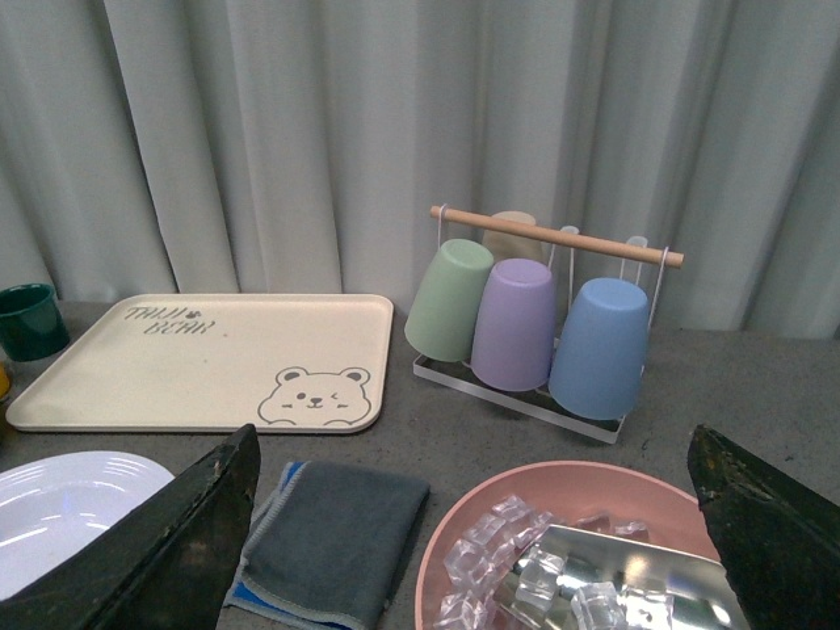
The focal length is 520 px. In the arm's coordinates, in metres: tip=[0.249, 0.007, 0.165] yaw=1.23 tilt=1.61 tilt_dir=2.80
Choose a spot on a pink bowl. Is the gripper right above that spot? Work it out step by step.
Pink bowl: pixel (563, 463)
Spot straight below the gripper: below the image
Offset right in the image: about 0.080 m
Offset up in the image: about 0.181 m
Image right, in the arm's axes = (cos(yaw), sin(yaw)) = (cos(1.23), sin(1.23)) = (0.334, 0.942)
Image up, in the arm's axes = (-sin(yaw), cos(yaw)) = (-0.942, 0.334)
Move = offset right * image right + offset up * image up = 0.080 * (0.334, 0.942) + 0.181 * (-0.942, 0.334) = (-0.144, 0.136) m
Target = tip + move = (0.249, 0.007) + (-0.144, 0.136) = (0.105, 0.143) m
Distance to move = sqrt((-0.144)^2 + 0.136^2) = 0.198 m
Lined up (within 0.02 m)? 0.198 >= 0.02, so no
